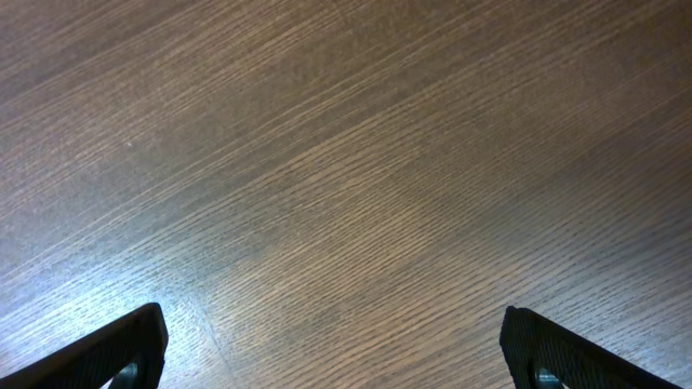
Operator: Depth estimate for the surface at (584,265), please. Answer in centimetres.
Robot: 20.3
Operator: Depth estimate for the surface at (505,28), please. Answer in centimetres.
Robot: 21.4
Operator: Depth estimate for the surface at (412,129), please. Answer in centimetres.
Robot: 21.4
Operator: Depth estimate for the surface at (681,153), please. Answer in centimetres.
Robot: 20.3
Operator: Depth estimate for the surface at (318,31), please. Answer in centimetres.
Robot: 22.2
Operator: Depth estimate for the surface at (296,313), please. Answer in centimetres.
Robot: 21.3
